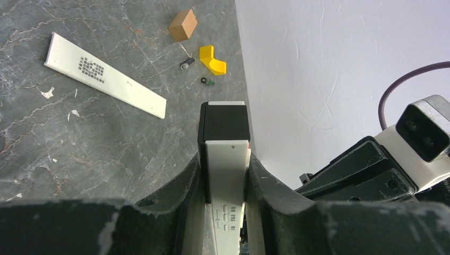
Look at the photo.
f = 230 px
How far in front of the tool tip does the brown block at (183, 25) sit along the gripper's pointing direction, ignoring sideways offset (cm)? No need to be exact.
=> 24
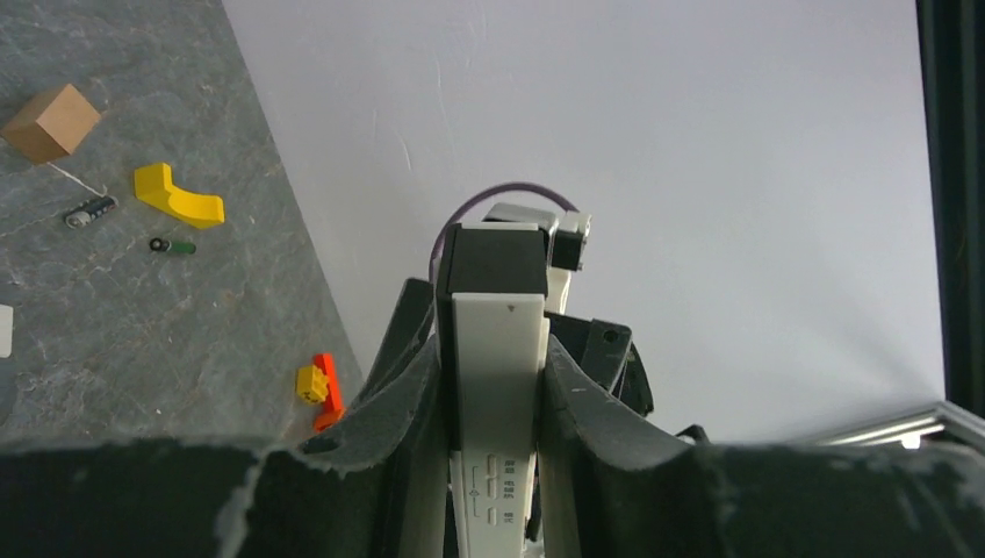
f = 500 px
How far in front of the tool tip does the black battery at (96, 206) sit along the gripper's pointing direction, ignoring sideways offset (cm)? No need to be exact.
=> 18
